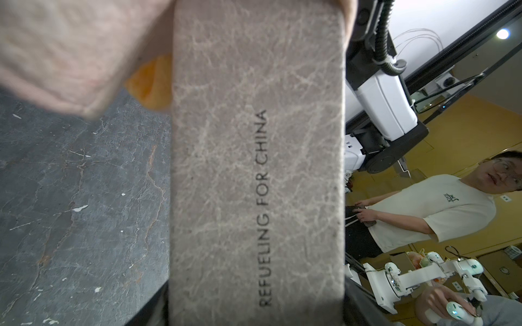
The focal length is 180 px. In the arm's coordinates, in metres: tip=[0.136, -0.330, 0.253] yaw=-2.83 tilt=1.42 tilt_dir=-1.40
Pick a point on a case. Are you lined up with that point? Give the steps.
Case: pixel (257, 169)
Where the gripper would land if lowered straight down: below the picture
Gap right in the picture ~ -0.038 m
Gap up in the picture ~ 0.008 m
Picture right, in the arm's axes = (cos(yaw), sin(yaw)) = (cos(-2.83), sin(-2.83)) = (-0.952, -0.307)
Picture up, in the arm's axes = (-sin(yaw), cos(yaw)) = (0.307, -0.952)
Move = gap right * picture right + gap up * picture up = -0.038 * (-0.952, -0.307) + 0.008 * (0.307, -0.952) = (0.039, 0.004) m
Target = tip + move = (0.136, -0.330) + (0.039, 0.004) = (0.175, -0.326) m
Distance to move = sqrt(0.039**2 + 0.004**2) = 0.039 m
Lined up (within 0.02 m)? 0.039 >= 0.02, so no
